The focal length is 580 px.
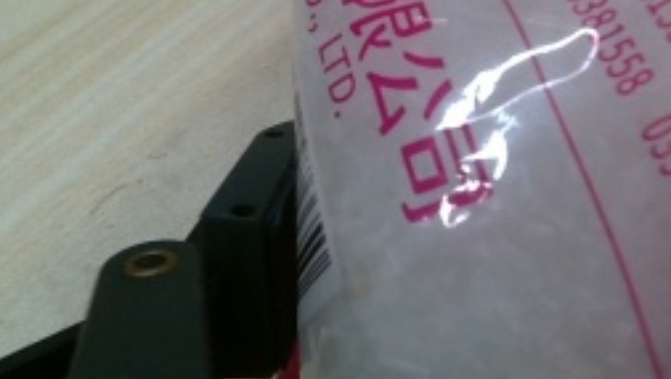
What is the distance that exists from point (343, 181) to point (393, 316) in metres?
0.019

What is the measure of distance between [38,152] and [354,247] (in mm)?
92

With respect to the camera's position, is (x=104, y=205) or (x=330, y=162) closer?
(x=330, y=162)

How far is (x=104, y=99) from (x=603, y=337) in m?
0.123

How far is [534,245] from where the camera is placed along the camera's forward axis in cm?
6.4

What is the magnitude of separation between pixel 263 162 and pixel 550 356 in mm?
53

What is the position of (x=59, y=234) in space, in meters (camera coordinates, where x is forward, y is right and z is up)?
(0.126, -0.055, -0.009)

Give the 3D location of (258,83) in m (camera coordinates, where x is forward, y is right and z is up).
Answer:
(0.149, -0.019, 0.027)

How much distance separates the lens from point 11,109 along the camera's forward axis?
139mm

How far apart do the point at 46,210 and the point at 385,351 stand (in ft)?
0.295

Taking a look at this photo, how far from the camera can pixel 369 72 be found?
3.10 inches

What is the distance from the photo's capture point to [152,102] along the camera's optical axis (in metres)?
0.143

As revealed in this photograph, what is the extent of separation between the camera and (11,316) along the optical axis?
0.386ft

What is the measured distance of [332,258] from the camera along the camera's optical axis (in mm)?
74

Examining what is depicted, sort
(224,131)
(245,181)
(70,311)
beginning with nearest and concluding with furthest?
(245,181) < (70,311) < (224,131)

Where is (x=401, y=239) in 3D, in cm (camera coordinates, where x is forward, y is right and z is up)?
(7.0, 0.8, -0.6)

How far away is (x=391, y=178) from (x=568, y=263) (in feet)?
0.078

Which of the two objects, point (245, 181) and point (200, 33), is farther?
point (200, 33)

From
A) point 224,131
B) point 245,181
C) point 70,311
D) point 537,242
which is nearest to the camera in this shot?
point 537,242

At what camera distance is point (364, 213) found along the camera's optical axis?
73mm

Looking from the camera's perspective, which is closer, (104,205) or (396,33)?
(396,33)

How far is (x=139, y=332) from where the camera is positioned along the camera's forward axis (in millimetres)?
67

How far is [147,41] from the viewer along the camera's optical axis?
15.2 cm
